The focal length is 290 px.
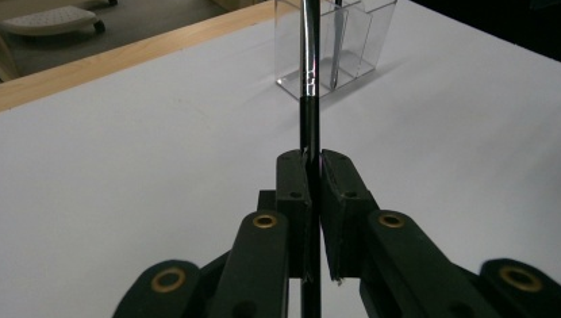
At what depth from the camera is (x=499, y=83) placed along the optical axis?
1.196ft

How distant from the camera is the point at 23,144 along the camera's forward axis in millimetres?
285

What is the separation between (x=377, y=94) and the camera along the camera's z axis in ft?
1.133

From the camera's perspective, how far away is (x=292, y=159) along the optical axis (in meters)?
0.090

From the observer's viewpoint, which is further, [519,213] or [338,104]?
[338,104]

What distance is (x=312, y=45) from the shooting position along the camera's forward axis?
0.096 m

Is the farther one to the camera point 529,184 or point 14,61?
point 14,61

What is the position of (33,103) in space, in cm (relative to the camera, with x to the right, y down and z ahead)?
(-27.3, -6.1, 32.2)

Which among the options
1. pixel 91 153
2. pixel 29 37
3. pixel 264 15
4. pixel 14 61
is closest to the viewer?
pixel 91 153

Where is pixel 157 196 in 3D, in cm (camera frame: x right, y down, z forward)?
(-10.5, 3.2, 25.1)

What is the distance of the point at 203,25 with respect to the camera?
0.482 metres

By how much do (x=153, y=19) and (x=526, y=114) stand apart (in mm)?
1831

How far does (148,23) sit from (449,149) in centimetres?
178.7

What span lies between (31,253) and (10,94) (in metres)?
0.255

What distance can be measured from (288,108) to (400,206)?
15.4 centimetres

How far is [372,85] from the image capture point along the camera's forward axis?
355 mm

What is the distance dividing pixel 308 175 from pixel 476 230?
215 mm

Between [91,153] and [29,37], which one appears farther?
[29,37]

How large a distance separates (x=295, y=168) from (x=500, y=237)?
23.5 cm

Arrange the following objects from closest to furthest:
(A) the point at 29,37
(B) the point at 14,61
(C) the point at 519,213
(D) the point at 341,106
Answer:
(C) the point at 519,213 → (D) the point at 341,106 → (B) the point at 14,61 → (A) the point at 29,37

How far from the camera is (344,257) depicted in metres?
0.077

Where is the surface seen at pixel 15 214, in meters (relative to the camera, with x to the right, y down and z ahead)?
(-0.215, 0.045, 0.237)

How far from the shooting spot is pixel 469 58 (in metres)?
0.399
